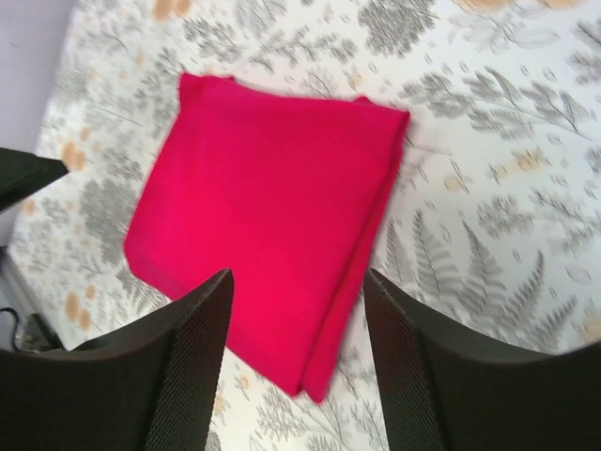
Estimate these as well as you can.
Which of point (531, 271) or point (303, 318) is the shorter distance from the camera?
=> point (531, 271)
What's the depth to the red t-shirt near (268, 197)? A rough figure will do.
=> approx. 292 millimetres
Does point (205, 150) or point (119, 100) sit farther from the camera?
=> point (119, 100)
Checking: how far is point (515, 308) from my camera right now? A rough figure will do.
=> approx. 206 millimetres
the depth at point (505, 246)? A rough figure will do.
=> approx. 210 millimetres
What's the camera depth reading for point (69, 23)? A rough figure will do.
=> approx. 592 millimetres
